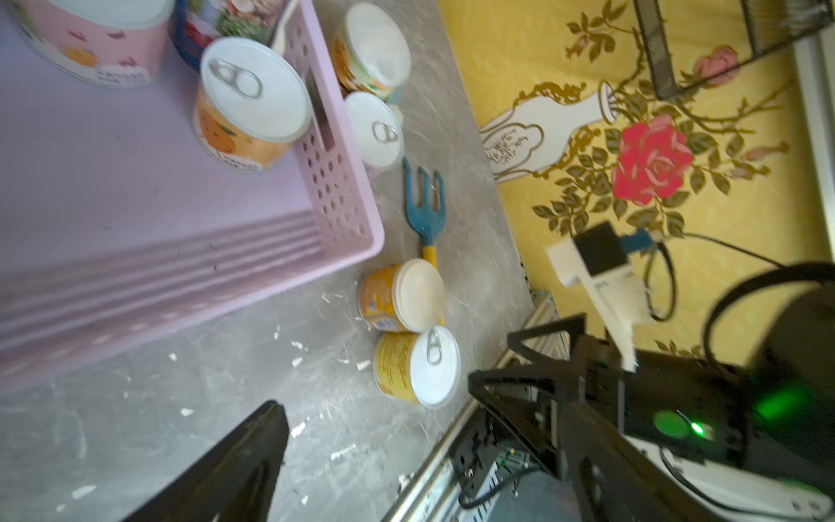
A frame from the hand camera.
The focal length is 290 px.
How far in the gripper's pointing direction does the basket at pixel (146, 240) lie beyond the fingertips? Round it. Reply in plain English. -> Approx. 13 cm.
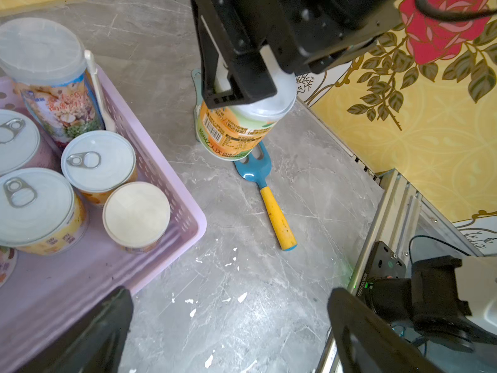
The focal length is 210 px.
How far in the gripper's pointing direction does the white lid at pixel (104, 172) lie beyond the fingertips? Round it. Reply in plain English. -> Approx. 15 cm.
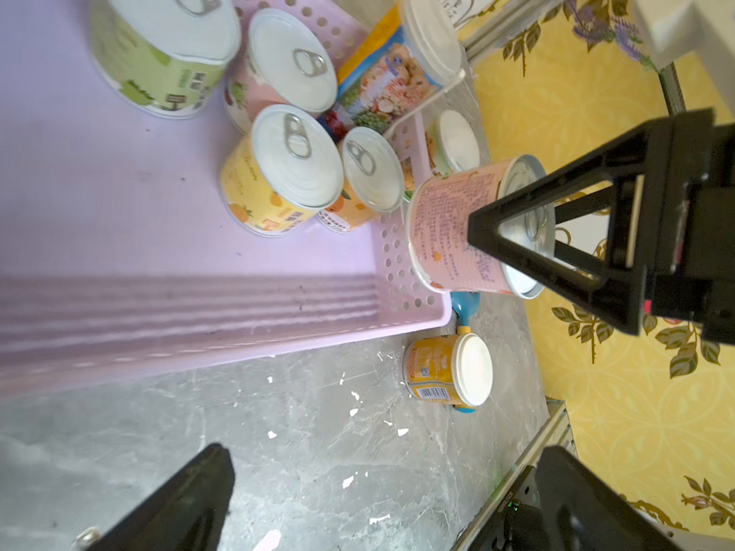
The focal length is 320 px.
How far in the gripper's pointing direction does the yellow can at pixel (282, 177) lie beyond the fingertips? Round it. Reply in plain English. -> Approx. 17 cm.
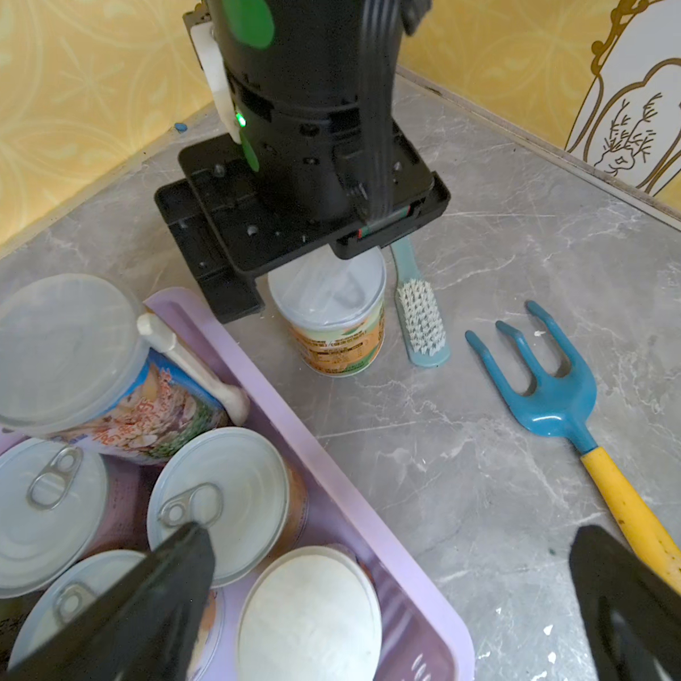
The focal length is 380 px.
How far in the gripper's pointing direction does the basket at pixel (441, 646) lie beyond the fingertips? Round it. Reply in plain English. -> Approx. 3 cm.
